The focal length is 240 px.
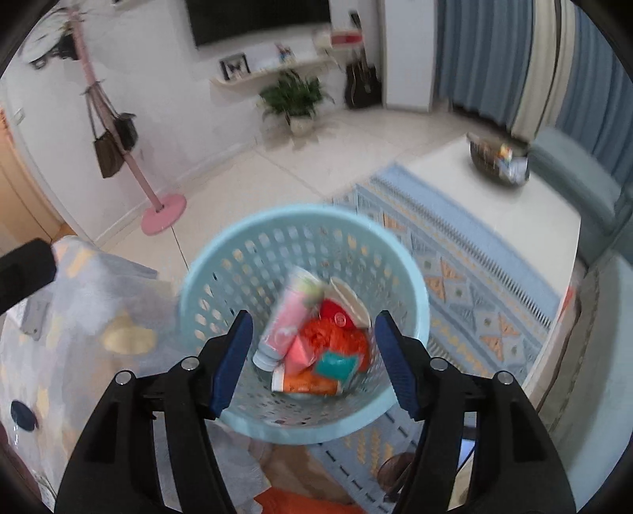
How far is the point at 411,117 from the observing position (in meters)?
1.863

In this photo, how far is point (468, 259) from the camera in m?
0.521

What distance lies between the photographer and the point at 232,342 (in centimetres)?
8.9

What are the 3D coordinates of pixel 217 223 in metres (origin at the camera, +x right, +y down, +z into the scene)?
(-0.545, -0.185, 1.262)

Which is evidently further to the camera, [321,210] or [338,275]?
[338,275]

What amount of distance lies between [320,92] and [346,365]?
1.741m

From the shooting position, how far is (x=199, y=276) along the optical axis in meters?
0.267

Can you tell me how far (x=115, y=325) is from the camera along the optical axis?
142 mm

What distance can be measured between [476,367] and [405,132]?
1836 millimetres

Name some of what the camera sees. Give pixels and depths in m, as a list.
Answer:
- pink-and-white bottle [287,318]: 0.351 m
- light blue perforated basket [206,273]: 0.277 m
- patterned rug [475,285]: 0.480 m
- teal packet [336,366]: 0.324 m
- orange tube [305,384]: 0.344 m

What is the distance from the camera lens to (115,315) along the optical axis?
0.149 metres

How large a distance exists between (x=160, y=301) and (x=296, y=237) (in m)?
0.194

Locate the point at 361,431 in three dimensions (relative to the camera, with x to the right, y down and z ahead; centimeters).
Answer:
(7.8, 30.4, 34.0)

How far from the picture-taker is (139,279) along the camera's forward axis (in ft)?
0.660

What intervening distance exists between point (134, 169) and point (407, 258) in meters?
1.512

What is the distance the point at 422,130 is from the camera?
171.0 centimetres

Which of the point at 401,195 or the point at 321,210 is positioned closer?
the point at 321,210

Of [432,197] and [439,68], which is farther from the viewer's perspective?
[439,68]
